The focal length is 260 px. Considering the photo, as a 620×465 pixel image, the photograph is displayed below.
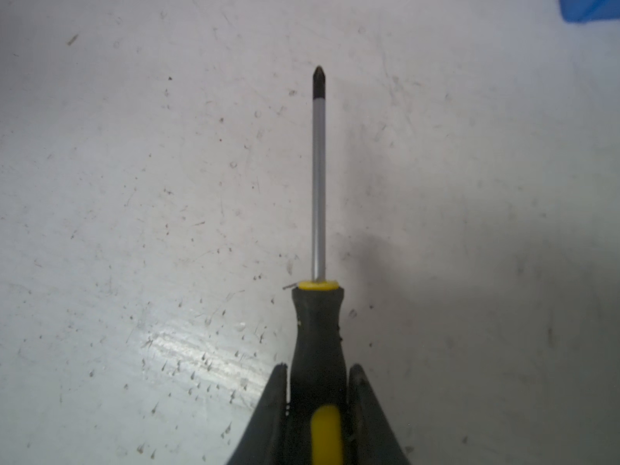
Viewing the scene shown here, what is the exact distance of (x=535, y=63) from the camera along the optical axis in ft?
0.430

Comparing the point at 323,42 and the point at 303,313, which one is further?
the point at 323,42

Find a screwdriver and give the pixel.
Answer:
(318, 241)

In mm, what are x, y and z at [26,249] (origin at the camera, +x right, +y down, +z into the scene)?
(-153, 9, 146)

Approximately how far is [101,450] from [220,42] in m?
0.207

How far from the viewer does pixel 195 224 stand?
138 mm

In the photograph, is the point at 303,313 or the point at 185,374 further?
the point at 185,374

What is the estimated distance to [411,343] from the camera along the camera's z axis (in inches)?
4.82

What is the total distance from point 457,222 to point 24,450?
23.7 centimetres

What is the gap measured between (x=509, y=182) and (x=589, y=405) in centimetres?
9.9

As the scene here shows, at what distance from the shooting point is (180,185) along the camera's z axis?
0.142 meters

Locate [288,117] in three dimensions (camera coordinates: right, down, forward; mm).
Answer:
(-11, -58, 140)

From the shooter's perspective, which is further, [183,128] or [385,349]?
[183,128]

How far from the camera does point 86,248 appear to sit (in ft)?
0.468

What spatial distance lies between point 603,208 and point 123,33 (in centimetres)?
27.2

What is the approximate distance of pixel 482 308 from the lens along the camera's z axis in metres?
0.121

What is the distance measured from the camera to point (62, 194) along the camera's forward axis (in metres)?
0.148

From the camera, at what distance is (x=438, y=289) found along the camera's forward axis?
0.406ft
